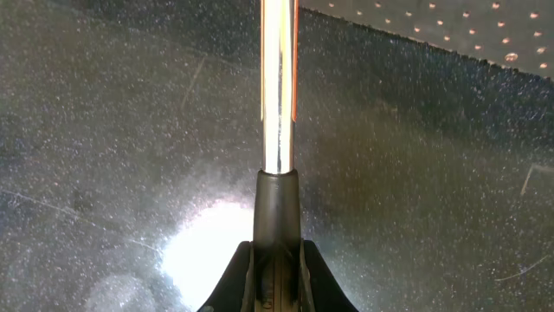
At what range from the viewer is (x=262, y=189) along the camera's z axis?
85 millimetres

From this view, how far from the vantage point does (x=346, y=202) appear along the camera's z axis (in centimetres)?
24.2

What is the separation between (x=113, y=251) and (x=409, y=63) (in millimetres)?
317

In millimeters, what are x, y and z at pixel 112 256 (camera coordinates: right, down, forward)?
(-148, 88, 255)

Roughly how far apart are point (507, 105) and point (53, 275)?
43.1cm

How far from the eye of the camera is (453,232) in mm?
230

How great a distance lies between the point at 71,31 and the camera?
0.294 metres

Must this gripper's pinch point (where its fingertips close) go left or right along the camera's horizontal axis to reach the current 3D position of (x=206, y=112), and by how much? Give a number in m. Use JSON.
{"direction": "left", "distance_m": 0.065}

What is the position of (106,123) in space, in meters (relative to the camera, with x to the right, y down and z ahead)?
(-0.164, -0.034, 0.274)

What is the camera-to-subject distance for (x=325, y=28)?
267 millimetres

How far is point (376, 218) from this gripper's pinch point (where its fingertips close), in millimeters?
163

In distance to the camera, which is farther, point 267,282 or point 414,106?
point 414,106

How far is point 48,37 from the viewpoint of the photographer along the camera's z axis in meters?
0.295

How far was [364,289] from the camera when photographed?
230mm

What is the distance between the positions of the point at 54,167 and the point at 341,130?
0.275m

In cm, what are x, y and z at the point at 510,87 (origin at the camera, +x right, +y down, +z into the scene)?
(20.3, -6.1, 24.3)

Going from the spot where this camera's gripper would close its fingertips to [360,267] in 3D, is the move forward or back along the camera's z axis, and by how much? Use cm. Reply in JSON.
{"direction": "forward", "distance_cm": 13.3}

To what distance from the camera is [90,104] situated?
278 mm

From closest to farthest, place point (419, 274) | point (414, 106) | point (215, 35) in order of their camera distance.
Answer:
point (419, 274) → point (414, 106) → point (215, 35)

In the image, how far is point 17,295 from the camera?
258mm

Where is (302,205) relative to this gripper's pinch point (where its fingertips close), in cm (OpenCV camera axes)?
(2.3, 1.0, 14.6)

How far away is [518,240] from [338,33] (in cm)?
23.1

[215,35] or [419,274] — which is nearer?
[419,274]

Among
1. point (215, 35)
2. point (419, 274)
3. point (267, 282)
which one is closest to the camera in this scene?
point (267, 282)

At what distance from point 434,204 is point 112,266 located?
287 millimetres

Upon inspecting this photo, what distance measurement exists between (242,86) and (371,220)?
0.166m

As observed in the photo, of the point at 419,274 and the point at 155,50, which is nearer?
the point at 419,274
